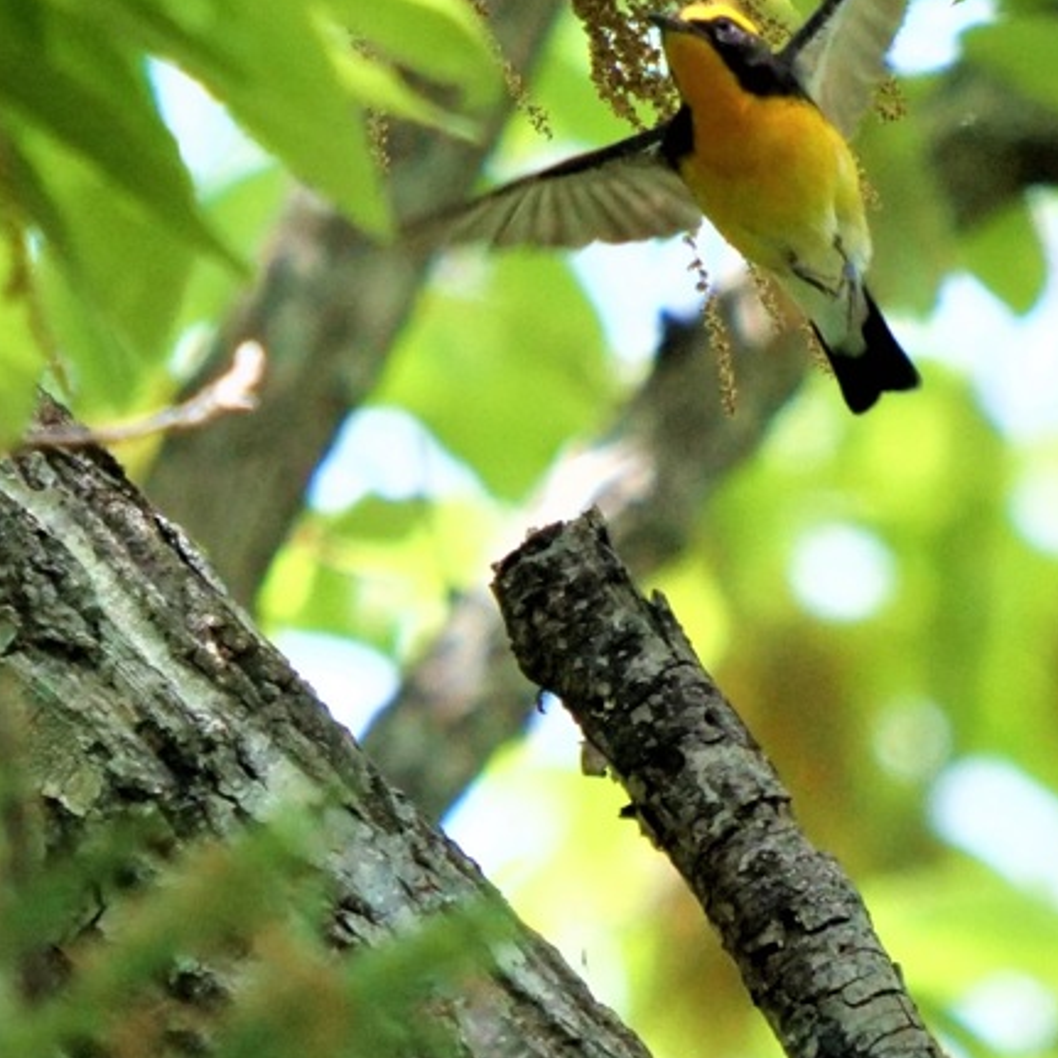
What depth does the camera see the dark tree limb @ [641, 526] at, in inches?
49.2
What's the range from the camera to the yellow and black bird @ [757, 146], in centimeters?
122.1
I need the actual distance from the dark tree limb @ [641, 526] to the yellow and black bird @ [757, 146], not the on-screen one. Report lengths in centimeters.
11.7
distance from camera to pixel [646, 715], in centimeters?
87.3
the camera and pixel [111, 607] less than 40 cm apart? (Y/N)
N
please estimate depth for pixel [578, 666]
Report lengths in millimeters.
874
